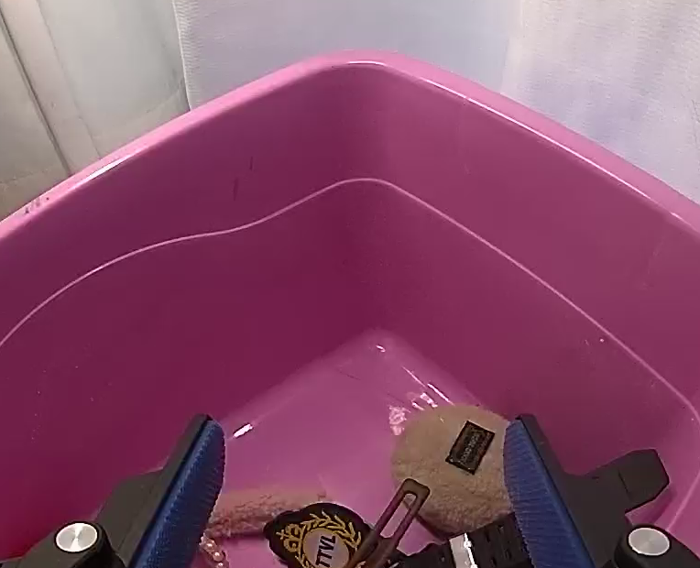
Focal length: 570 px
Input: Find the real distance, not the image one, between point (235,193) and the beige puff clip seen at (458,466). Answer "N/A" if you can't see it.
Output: about 0.165 meters
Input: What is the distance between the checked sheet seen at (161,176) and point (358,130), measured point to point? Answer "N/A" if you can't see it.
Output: N/A
